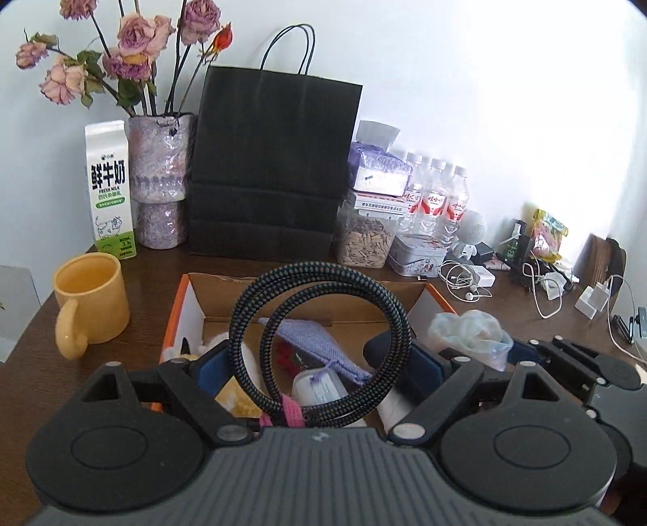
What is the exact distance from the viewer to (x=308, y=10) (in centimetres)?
41.4

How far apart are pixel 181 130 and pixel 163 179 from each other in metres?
0.086

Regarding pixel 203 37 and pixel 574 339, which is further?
pixel 574 339

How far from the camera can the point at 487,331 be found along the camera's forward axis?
176 millimetres

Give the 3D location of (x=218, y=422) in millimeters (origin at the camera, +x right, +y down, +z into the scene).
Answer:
(-24, 36, 62)

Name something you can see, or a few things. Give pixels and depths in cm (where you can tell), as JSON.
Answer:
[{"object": "milk carton", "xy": [109, 190], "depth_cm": 37.9}, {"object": "small white bottle", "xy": [320, 389], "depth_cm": 23.5}, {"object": "pink strap", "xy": [291, 413]}, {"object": "brown tabletop", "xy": [162, 267], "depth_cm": 45.9}, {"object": "open cardboard box", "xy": [344, 304], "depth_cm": 40.8}, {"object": "black carrier bag", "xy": [271, 162], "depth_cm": 46.6}]

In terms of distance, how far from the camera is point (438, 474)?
0.148 ft

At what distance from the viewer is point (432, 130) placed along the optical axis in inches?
22.74

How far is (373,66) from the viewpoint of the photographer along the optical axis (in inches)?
19.42

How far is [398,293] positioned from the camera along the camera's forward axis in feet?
1.371

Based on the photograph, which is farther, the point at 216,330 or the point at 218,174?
the point at 218,174

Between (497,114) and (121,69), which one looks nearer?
(121,69)

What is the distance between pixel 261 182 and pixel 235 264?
0.150m

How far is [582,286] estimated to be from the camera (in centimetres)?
79.4

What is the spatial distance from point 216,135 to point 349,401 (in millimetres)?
447

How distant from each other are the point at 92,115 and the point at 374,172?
0.586 m

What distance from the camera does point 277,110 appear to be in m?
0.429

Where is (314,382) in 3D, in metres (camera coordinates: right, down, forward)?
(-0.006, 0.094, 0.240)
